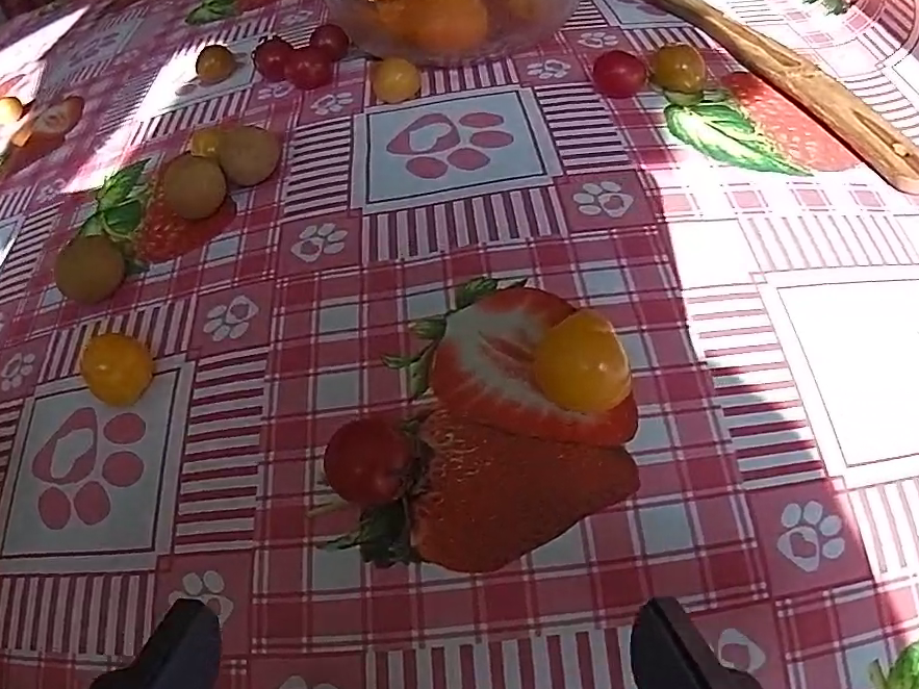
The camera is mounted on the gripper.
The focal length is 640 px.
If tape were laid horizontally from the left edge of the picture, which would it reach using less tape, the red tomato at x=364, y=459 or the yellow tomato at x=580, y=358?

The red tomato

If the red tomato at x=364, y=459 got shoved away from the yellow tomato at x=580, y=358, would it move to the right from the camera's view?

No

